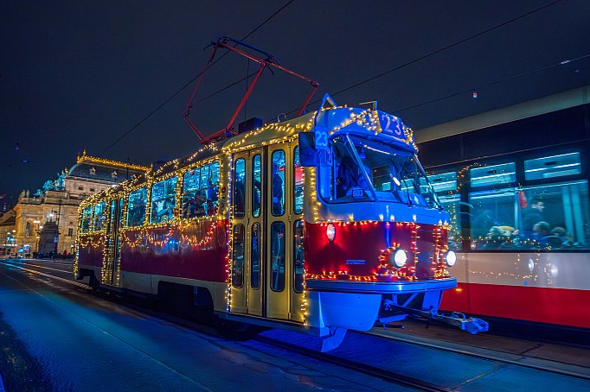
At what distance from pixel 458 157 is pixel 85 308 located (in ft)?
32.4

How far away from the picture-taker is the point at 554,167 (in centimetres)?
681

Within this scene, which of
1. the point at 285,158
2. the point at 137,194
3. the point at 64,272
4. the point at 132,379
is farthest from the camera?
the point at 64,272

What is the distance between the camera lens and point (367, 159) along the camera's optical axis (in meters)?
5.98

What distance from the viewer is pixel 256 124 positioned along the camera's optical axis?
7.31m

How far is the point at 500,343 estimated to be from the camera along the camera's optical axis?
7.23 metres

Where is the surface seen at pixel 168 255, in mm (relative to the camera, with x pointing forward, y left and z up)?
(8427, 2602, -1215)

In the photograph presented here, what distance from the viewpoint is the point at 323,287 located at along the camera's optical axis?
528 cm

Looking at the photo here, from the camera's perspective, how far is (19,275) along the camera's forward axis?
80.8ft

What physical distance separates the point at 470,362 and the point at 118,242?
924 cm

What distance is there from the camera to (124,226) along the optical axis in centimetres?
1109

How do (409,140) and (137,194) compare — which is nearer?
(409,140)

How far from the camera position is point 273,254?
6.09 meters

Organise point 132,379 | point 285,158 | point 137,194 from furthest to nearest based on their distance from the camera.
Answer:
1. point 137,194
2. point 285,158
3. point 132,379

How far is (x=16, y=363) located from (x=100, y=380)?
1685 mm

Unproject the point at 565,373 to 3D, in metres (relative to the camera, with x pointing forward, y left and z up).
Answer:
(5.42, -3.55, -2.33)

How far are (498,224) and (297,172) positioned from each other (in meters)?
3.98

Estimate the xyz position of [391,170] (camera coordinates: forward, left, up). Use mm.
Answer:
(6256, -1474, 391)

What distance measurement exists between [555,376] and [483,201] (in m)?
3.19

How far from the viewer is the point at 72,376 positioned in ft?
17.1

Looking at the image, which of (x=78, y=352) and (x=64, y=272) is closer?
(x=78, y=352)

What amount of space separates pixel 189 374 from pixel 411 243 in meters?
3.35

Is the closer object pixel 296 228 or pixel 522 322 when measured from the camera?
pixel 296 228
